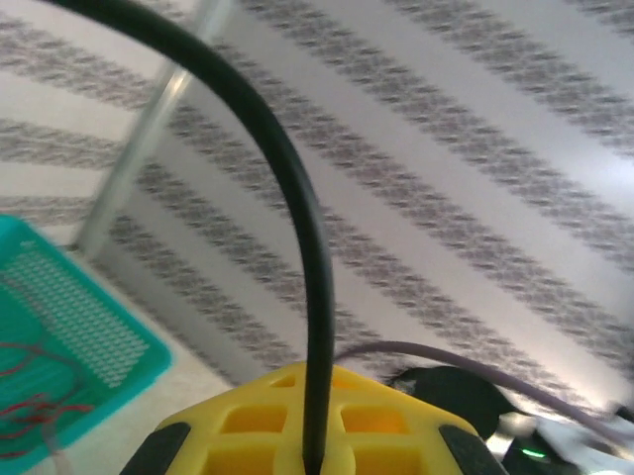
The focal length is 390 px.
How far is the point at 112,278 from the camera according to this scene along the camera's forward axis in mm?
844

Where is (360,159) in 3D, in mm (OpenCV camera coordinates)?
(87, -143, 687)

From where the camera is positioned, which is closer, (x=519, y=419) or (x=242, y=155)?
(x=519, y=419)

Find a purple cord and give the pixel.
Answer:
[443,354]

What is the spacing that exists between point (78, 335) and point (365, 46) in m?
0.645

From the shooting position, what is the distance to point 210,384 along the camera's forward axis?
2.303 feet

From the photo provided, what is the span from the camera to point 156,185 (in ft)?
2.596

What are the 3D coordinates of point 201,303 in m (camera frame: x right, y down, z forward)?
(-0.223, 0.128, 0.799)

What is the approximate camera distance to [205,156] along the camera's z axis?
0.757 meters

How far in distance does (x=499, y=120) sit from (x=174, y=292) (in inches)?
27.05

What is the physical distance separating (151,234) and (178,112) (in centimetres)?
25.3

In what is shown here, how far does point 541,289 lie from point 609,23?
0.413 m

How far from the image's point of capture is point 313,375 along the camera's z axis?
0.056 m

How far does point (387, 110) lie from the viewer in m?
0.664

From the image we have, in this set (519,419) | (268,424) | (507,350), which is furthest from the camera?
(507,350)

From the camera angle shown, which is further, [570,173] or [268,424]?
[570,173]

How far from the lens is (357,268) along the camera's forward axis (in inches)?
28.05

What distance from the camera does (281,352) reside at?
2.520ft
